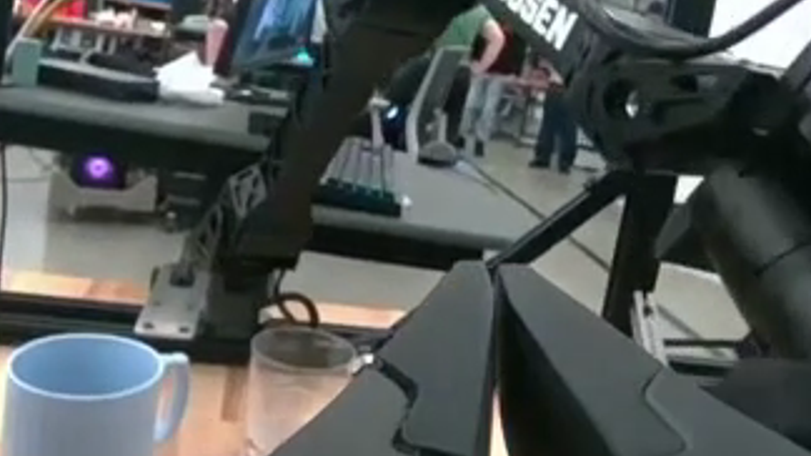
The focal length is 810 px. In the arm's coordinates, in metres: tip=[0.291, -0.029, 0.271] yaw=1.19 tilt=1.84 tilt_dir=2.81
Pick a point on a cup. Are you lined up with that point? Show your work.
Cup: at (98, 432)
Going straight down, the gripper lands: below the image
Error right in the image ~ -0.156 m
Error up in the image ~ 0.314 m
Image right, in the arm's axes = (cos(yaw), sin(yaw)) = (cos(1.19), sin(1.19)) = (0.372, 0.928)
Image up, in the arm's axes = (-sin(yaw), cos(yaw)) = (-0.928, 0.372)
Move = error right * image right + error up * image up = -0.156 * (0.372, 0.928) + 0.314 * (-0.928, 0.372) = (-0.349, -0.028) m
New position = tip + move = (0.291, -0.029) + (-0.349, -0.028) = (-0.058, -0.057) m
Length of the move = sqrt((-0.349)**2 + (-0.028)**2) = 0.350 m
Lined up (within 0.02 m)? 0.350 >= 0.02, so no
